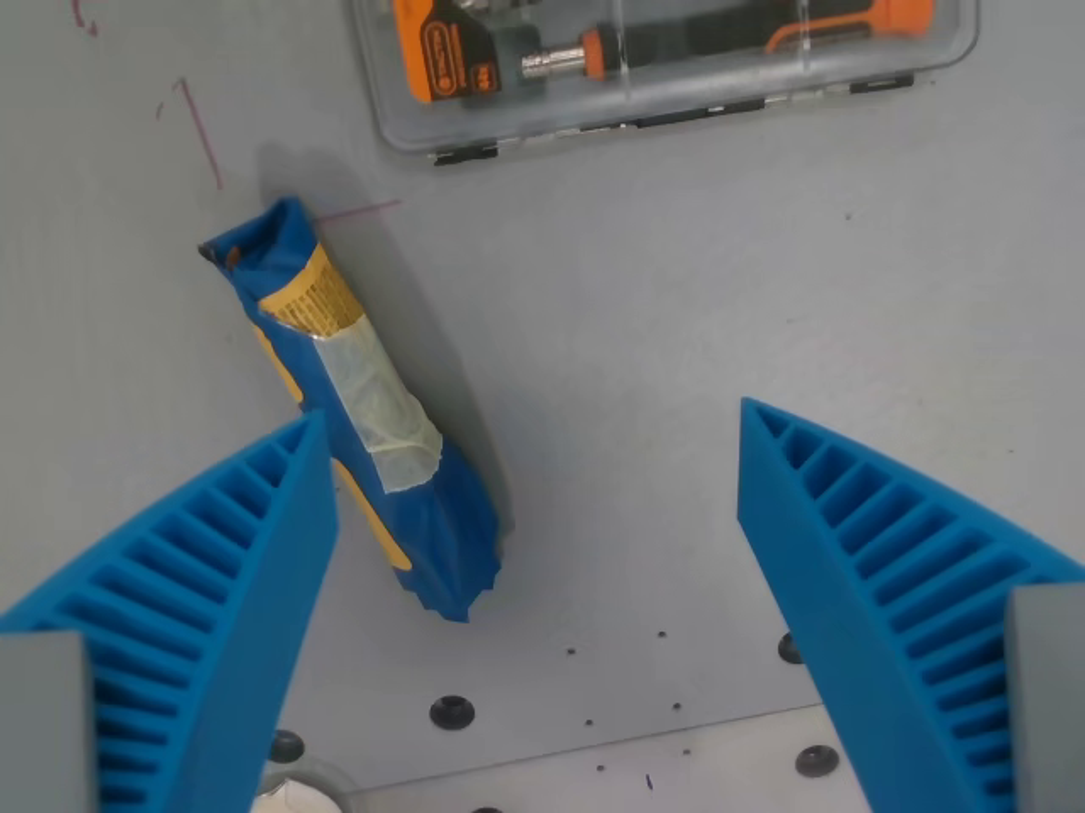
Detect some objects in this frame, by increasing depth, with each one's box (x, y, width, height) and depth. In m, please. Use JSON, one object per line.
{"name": "orange black screwdriver", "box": [520, 0, 416, 80], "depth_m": 0.281}
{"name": "blue snack wrapper", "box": [200, 198, 300, 424], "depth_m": 0.333}

